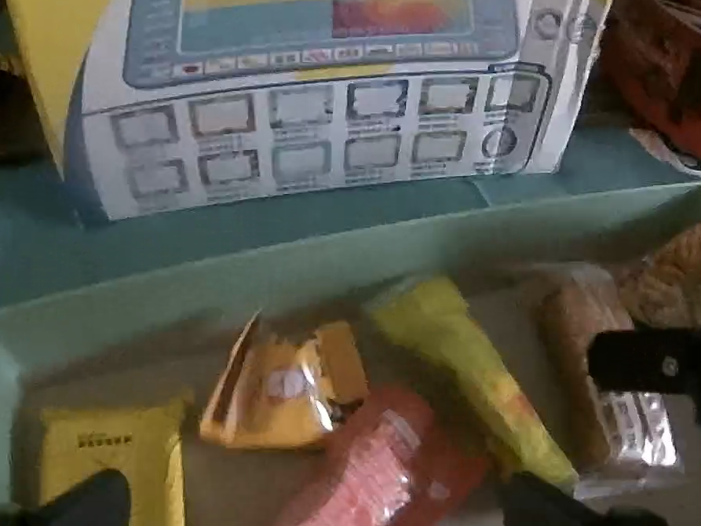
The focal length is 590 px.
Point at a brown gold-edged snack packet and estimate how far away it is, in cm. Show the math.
Location: (279, 394)
Edge pixels: (219, 379), (367, 392)
Apparent size = sqrt((367 - 219)^2 + (392 - 379)^2) = 149 px
True size: about 6.2 cm
Depth = focal length * true size / apparent size = 590 * 6.2 / 149 = 24.6 cm
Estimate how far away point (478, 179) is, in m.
0.36
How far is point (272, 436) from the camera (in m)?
0.23
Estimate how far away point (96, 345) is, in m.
0.25
